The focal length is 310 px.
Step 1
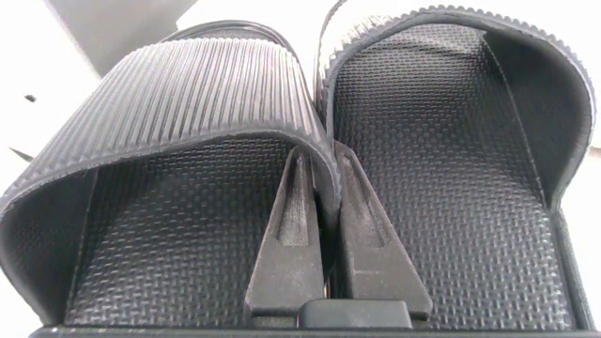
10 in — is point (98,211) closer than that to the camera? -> yep
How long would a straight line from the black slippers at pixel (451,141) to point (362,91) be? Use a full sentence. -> The black slippers at pixel (451,141) and point (362,91) sit about 2.3 in from each other.
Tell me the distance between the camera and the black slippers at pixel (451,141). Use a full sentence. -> In camera coordinates, the black slippers at pixel (451,141) have a depth of 6.9 in.
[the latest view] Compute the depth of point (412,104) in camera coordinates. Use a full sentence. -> Seen from the camera, point (412,104) lies at a depth of 7.2 in.
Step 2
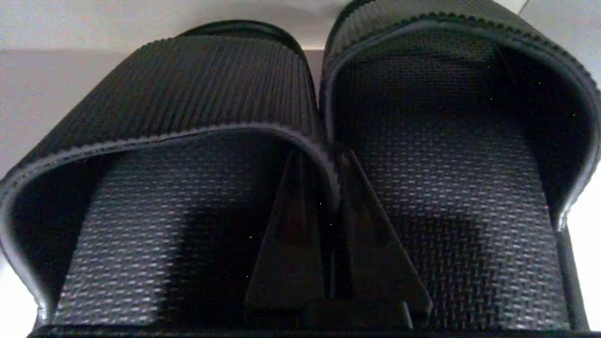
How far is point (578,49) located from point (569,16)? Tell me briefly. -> The straight-line distance between point (578,49) and point (569,16) is 1.4 in.
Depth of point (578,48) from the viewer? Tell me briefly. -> Looking through the camera, point (578,48) is about 9.6 in away.
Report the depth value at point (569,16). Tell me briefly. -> In camera coordinates, point (569,16) has a depth of 8.8 in.
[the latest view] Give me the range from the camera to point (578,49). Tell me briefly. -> Looking through the camera, point (578,49) is about 9.6 in away.
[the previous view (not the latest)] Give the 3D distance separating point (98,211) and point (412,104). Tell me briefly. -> The estimated distance from point (412,104) to point (98,211) is 7.3 in.
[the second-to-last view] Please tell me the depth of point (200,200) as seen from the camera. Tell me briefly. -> Along the camera's viewing axis, point (200,200) is 6.5 in out.
